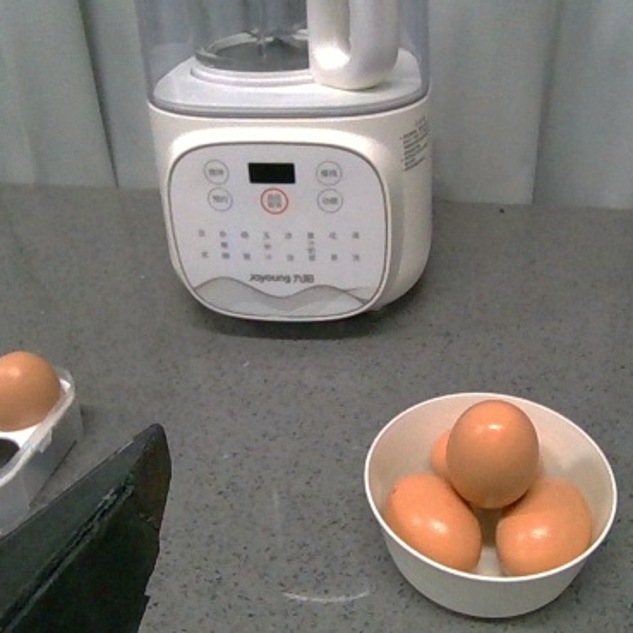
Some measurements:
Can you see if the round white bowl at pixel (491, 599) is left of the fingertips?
nope

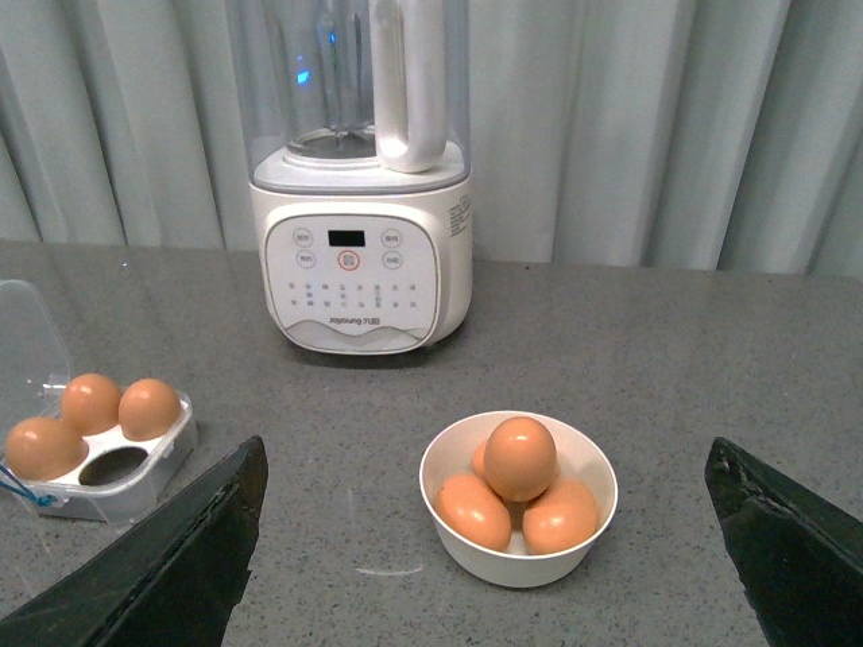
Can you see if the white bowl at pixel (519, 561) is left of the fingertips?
nope

